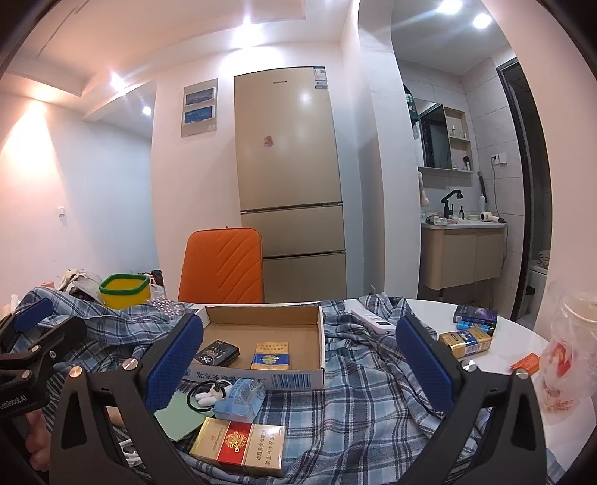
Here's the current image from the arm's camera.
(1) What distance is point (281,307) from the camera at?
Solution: roughly 17.0 inches
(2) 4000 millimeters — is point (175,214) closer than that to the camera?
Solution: yes
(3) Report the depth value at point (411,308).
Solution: roughly 16.8 inches
